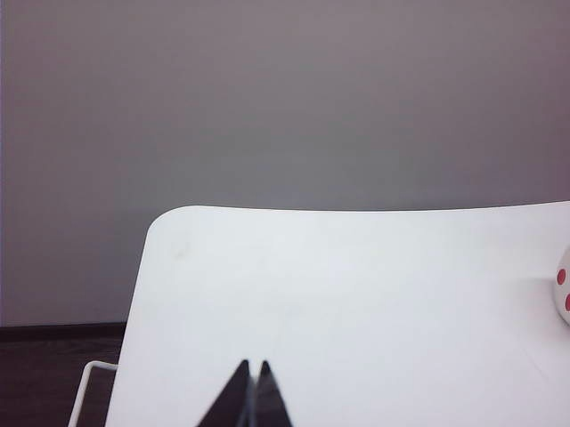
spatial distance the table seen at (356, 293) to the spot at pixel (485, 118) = 633 mm.
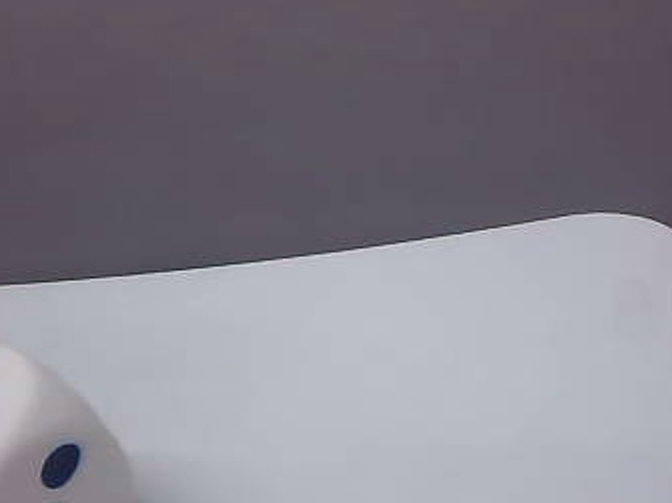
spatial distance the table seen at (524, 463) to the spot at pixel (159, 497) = 150 mm.
